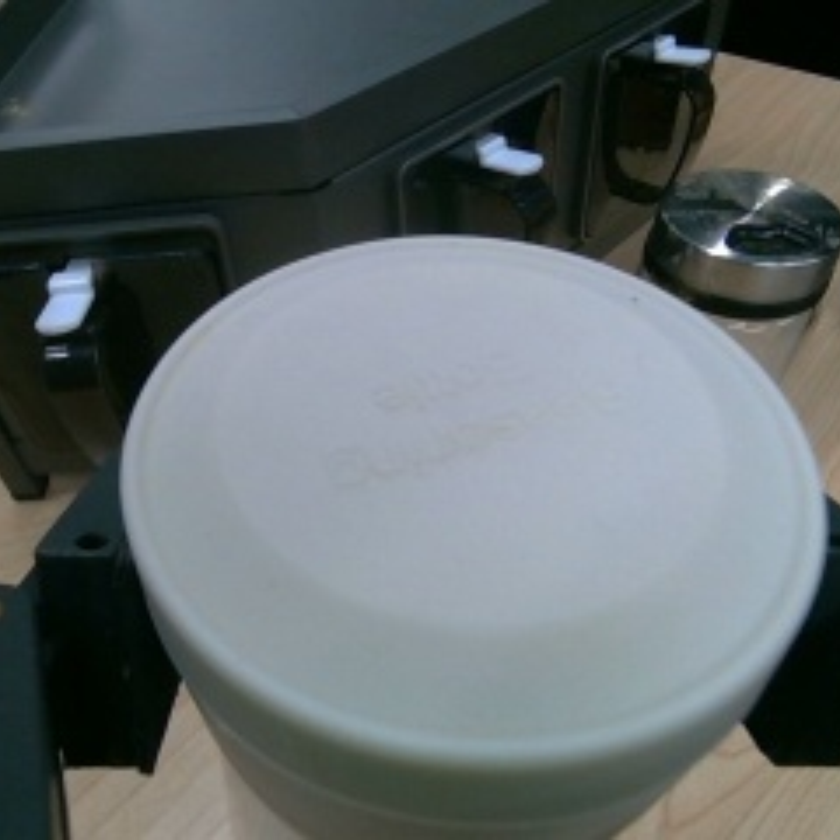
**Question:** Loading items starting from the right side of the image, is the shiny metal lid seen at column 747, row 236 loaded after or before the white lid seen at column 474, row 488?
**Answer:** before

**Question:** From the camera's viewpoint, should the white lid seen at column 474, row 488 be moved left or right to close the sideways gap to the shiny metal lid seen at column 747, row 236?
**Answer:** right

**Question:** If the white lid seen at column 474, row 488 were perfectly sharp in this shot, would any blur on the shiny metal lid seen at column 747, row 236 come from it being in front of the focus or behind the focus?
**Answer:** behind the focus

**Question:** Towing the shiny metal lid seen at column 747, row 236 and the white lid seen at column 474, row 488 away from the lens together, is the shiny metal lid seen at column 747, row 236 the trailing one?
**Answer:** no

